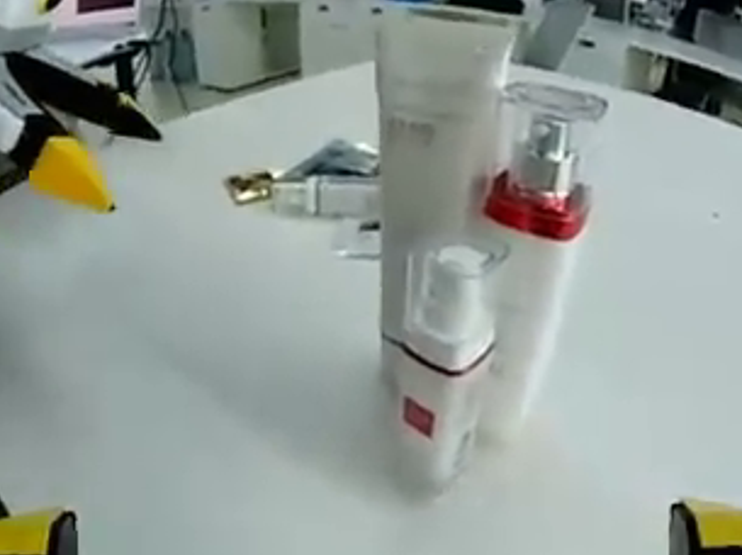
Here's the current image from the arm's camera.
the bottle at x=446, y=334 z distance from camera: 17.3 cm
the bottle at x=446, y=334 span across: 3.2 cm
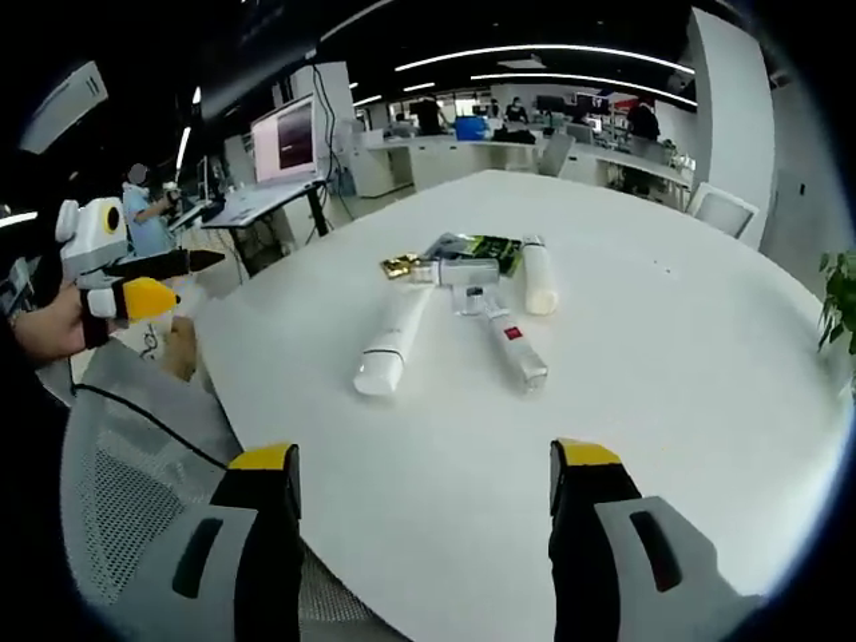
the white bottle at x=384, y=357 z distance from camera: 26.4 cm
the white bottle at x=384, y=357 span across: 3.6 cm
